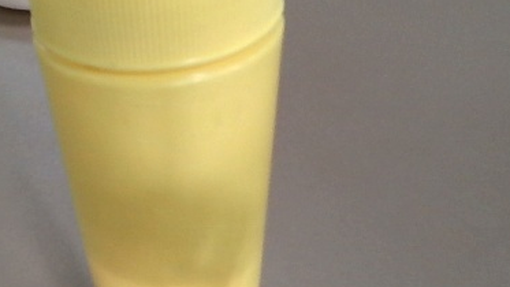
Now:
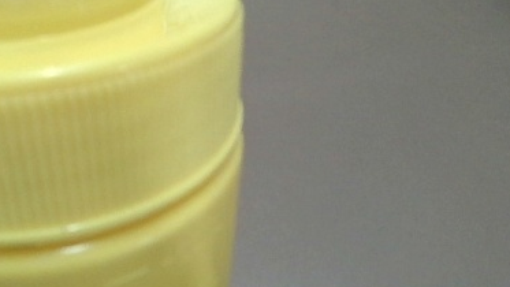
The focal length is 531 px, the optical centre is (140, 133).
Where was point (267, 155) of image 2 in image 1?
hidden
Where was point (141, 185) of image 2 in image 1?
moved
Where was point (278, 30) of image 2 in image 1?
out of view
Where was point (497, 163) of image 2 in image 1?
out of view
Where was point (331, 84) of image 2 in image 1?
out of view
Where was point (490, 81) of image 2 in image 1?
out of view
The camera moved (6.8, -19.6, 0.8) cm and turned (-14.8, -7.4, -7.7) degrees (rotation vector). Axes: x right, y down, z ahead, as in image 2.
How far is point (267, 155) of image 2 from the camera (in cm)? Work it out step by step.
Same point in image 1: hidden, so can't triangulate
Estimated depth: about 36.5 cm
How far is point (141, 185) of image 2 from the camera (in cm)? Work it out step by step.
Same point in image 1: it moved, so can't triangulate
Estimated depth: about 6.4 cm
